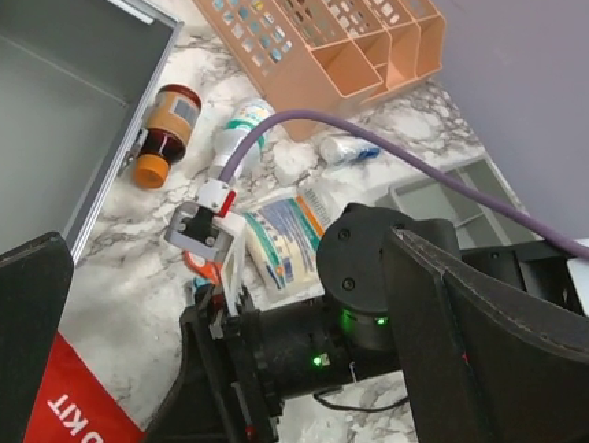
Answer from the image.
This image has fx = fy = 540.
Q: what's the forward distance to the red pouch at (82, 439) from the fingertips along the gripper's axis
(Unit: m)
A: 0.008m.
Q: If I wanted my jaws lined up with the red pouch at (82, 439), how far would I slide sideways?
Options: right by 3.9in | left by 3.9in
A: left by 3.9in
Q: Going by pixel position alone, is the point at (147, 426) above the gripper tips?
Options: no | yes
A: no
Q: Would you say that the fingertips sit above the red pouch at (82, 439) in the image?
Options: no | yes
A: yes
